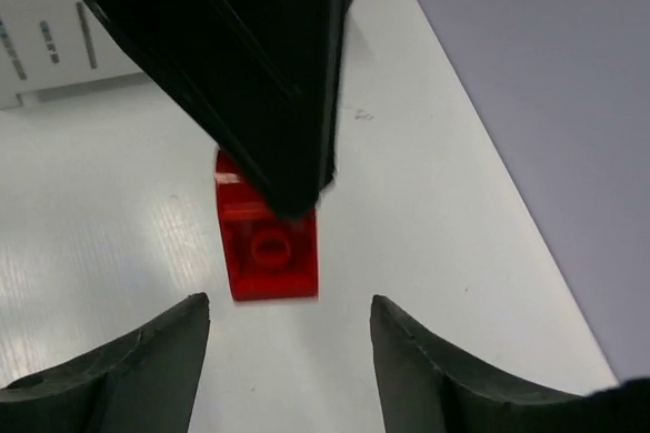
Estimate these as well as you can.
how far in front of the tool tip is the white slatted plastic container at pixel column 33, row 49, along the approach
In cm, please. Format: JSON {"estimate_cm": 28.9}
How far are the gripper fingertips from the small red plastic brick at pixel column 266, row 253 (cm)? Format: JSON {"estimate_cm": 1.9}
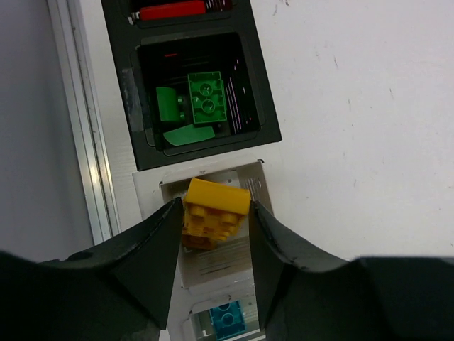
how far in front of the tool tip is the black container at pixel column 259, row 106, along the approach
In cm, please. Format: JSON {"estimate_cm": 8.5}
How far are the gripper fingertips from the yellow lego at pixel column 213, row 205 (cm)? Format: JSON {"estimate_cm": 0.2}
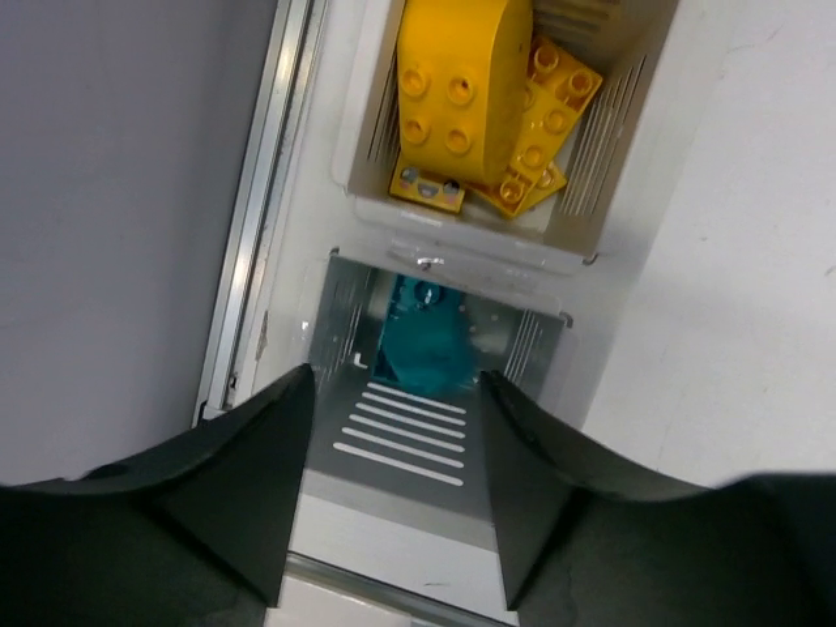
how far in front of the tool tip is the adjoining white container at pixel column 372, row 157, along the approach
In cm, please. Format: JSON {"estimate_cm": 6.8}
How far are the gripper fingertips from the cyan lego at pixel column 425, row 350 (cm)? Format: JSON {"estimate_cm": 9.9}
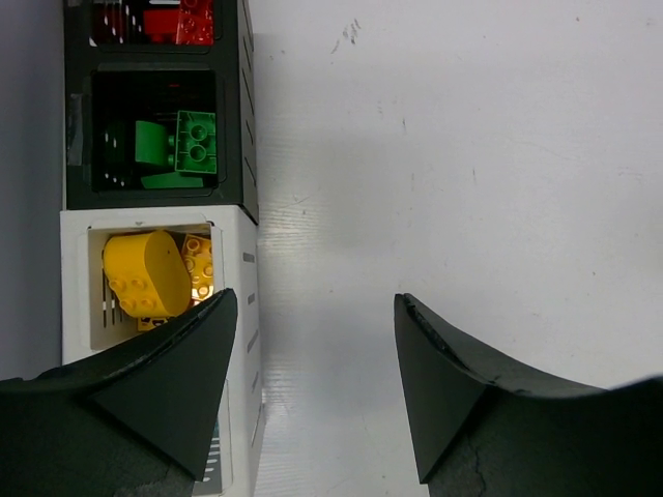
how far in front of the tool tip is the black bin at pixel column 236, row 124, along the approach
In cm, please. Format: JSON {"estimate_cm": 14.2}
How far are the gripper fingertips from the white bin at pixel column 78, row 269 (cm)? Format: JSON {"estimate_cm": 17.2}
